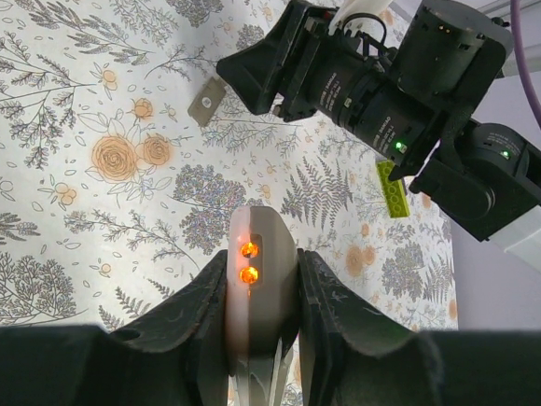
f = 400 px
Q: Point (377, 113) — depth?
A: Approx. 12.4 in
Q: Point (309, 297) from point (162, 155), distance?
A: Approx. 12.0 in
Q: Tell me how far into the scene point (162, 155) sits, measured from the camera.
A: Approx. 14.9 in
